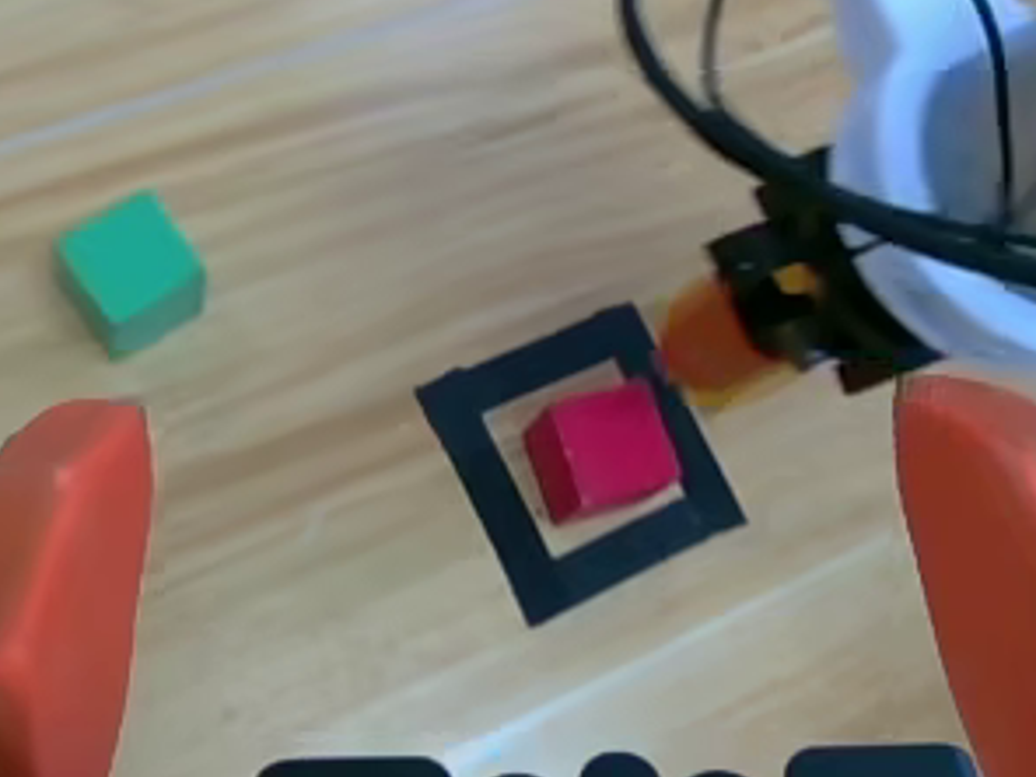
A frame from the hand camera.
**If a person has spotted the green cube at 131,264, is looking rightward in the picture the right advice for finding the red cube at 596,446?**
Yes.

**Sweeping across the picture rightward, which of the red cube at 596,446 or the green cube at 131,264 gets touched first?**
The green cube.

